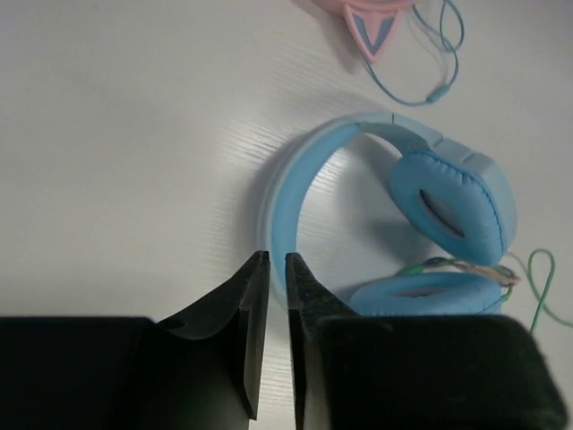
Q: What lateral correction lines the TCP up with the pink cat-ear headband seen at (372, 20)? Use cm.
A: 7.6cm to the right
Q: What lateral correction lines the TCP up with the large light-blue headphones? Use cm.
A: 12.3cm to the right
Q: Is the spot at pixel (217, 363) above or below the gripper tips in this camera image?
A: below
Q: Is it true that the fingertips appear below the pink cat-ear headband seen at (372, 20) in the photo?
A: yes
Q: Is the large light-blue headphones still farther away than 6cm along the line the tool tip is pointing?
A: yes
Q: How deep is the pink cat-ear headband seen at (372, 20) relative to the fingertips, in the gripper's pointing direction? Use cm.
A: 22.7cm
